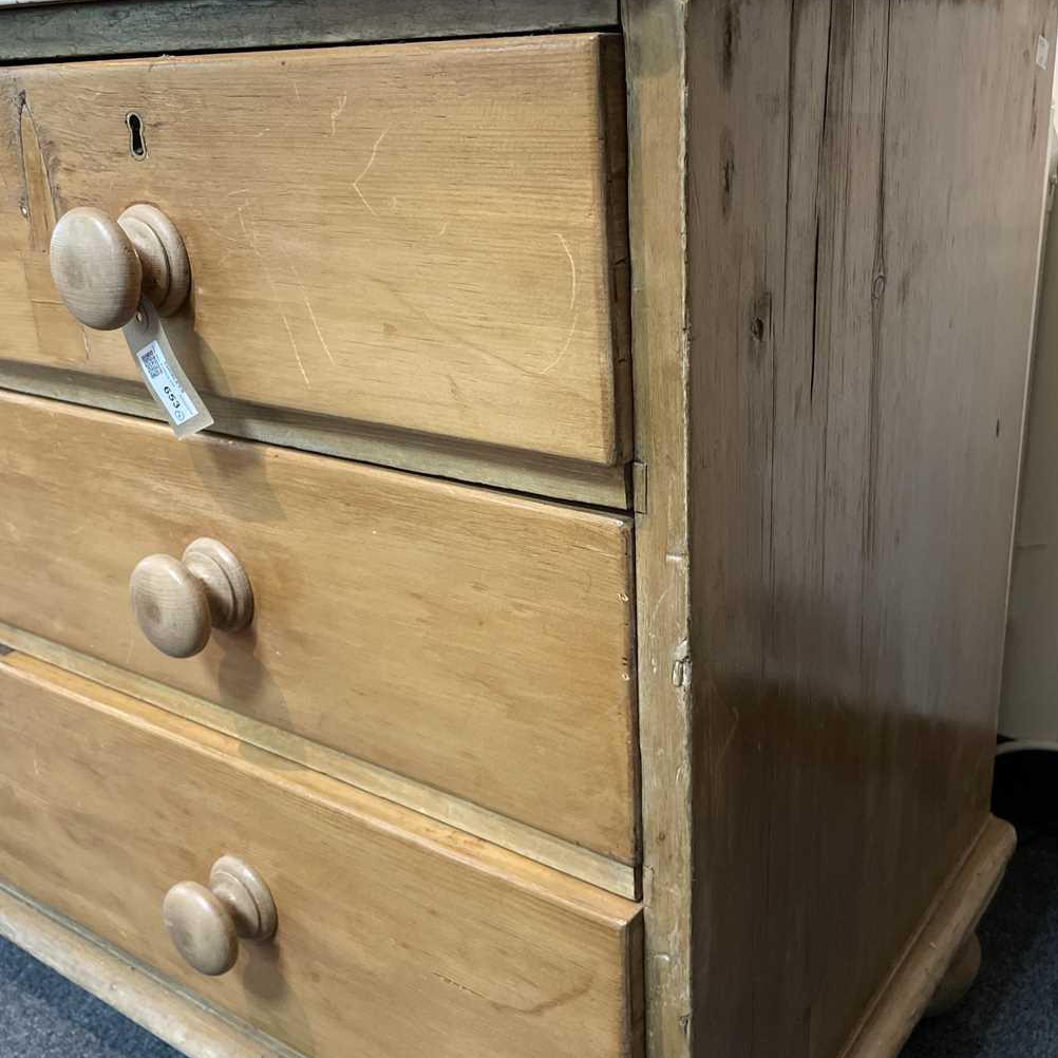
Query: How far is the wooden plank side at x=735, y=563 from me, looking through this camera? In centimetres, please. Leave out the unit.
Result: 83.1
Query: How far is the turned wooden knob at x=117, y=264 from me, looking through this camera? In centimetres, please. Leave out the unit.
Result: 85.9
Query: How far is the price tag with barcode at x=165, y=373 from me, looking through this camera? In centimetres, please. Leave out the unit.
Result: 90.7
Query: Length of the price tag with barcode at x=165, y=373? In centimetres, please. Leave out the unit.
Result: 7.1
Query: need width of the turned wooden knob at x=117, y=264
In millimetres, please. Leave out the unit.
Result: 64
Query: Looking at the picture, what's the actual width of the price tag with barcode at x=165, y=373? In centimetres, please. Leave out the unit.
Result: 2.1
